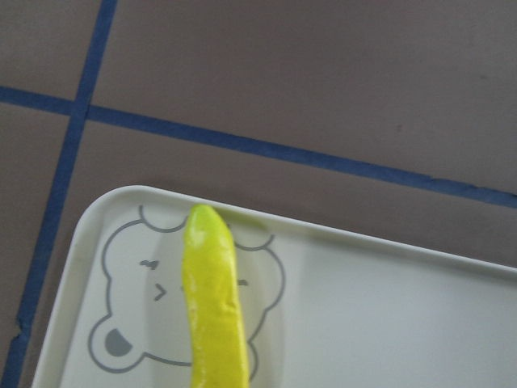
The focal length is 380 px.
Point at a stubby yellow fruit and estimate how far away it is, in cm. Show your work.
Location: (208, 270)
Endpoints: (186, 299), (237, 295)
Apparent size = √((237 − 186)² + (299 − 295)²) = 51 px
Actual size ≈ 2.8 cm
Depth = focal length × actual size ÷ apparent size = 380 × 2.8 ÷ 51 = 20.9 cm
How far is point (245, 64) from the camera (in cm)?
24.8
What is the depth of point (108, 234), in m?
0.229
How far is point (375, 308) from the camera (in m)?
0.241
